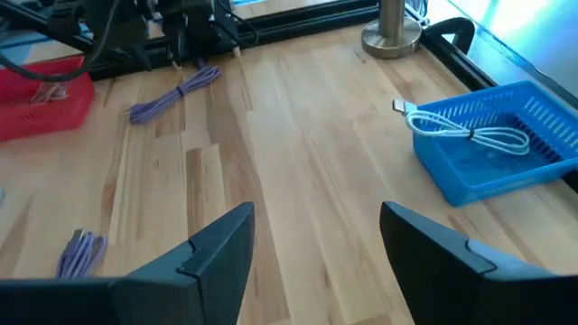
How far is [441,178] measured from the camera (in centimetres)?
31.1

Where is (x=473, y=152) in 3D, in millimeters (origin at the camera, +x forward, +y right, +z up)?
(346, 213, 13)

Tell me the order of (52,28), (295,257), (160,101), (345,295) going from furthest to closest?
(160,101)
(52,28)
(295,257)
(345,295)

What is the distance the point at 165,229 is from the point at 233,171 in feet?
0.330

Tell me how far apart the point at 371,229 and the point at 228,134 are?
0.226 meters

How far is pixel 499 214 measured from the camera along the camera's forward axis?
30.1 centimetres

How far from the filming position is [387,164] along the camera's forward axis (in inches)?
13.85

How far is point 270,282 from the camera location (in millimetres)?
279

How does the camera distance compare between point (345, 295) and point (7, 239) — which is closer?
point (345, 295)

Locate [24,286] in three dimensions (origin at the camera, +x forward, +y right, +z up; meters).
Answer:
(0.034, -0.032, -0.014)

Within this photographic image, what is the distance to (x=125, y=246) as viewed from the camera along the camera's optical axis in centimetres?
31.2

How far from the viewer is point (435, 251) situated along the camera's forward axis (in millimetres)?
72

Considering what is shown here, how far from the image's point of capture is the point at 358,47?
50.9 cm

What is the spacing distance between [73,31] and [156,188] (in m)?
0.203

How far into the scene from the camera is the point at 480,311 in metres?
0.058

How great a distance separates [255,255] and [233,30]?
0.408 metres

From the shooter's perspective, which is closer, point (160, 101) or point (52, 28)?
point (52, 28)
